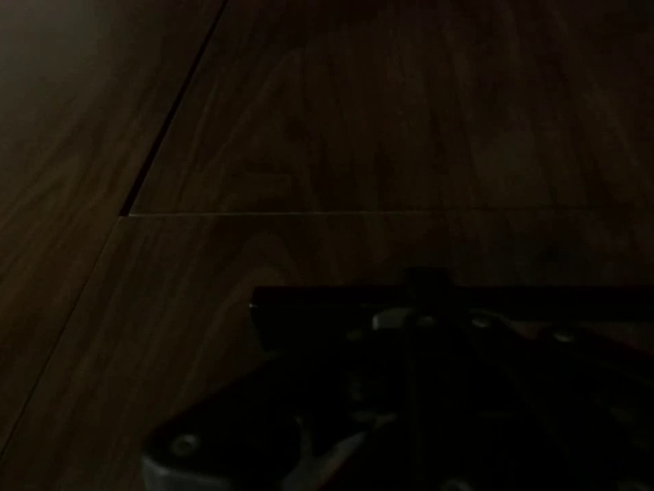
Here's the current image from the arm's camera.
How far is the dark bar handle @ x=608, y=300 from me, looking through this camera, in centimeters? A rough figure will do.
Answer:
18cm
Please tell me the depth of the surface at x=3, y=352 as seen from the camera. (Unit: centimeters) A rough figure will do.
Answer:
23cm
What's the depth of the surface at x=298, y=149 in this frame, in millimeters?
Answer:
306mm
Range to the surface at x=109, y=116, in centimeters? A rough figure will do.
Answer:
35cm
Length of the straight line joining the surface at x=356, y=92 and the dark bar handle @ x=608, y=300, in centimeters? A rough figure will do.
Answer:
22cm
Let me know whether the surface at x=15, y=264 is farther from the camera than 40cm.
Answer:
no
